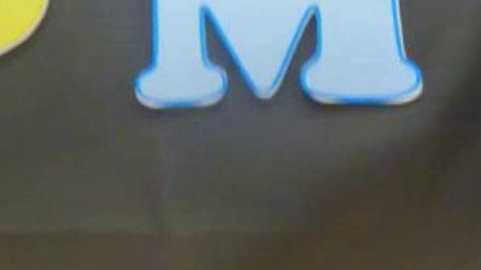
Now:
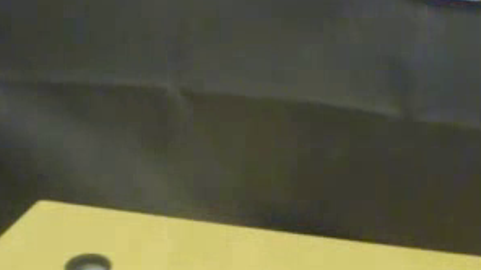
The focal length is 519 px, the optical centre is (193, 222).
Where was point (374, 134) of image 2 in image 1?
[136, 247]
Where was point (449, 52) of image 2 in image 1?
[190, 158]
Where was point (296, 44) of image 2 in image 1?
[47, 176]
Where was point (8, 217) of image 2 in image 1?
out of view
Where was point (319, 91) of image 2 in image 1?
[76, 216]
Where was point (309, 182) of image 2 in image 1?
out of view
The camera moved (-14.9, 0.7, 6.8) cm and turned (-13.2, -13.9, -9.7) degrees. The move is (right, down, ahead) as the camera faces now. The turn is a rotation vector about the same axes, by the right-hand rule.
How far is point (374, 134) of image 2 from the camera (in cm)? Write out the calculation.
In image 1: (136, 247)
Lens distortion: too large to triangulate
Depth by eye ≈ 70.8 cm
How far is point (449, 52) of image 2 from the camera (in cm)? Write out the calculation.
In image 1: (190, 158)
Lens distortion: too large to triangulate
Depth by eye ≈ 62.3 cm
